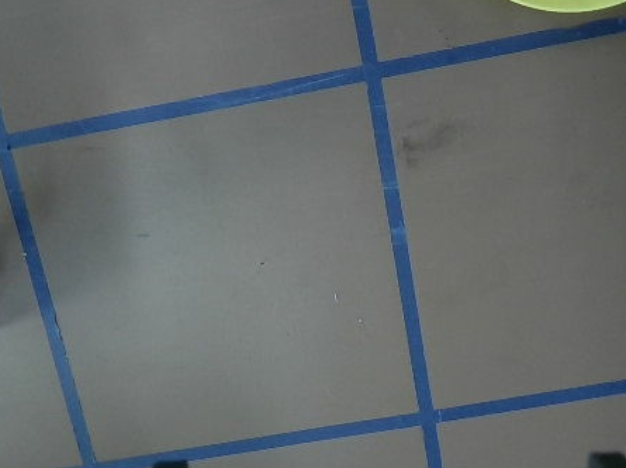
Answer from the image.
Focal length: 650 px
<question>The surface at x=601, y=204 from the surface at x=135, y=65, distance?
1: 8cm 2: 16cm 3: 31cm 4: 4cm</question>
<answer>3: 31cm</answer>
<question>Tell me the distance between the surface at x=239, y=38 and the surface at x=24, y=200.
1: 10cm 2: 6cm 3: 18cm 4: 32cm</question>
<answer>3: 18cm</answer>
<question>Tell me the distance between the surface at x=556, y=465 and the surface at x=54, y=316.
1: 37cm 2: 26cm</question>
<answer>1: 37cm</answer>
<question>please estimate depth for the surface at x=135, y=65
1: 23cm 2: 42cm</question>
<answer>2: 42cm</answer>
